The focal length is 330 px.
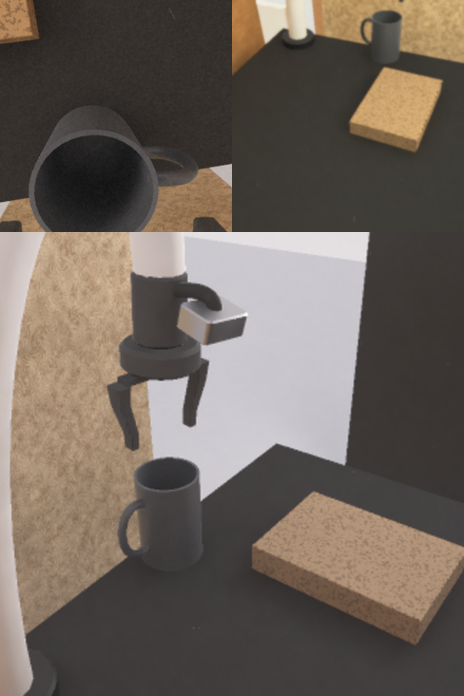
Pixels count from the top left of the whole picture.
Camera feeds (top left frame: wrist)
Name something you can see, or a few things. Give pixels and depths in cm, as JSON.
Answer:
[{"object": "mug", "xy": [100, 180], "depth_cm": 29.4}]

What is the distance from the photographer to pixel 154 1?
10.97 inches

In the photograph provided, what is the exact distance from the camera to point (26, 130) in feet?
0.938

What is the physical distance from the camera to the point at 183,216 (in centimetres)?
78.2

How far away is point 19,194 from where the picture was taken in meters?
0.294

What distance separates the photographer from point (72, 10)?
27.5cm

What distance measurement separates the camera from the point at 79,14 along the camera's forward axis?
276 millimetres
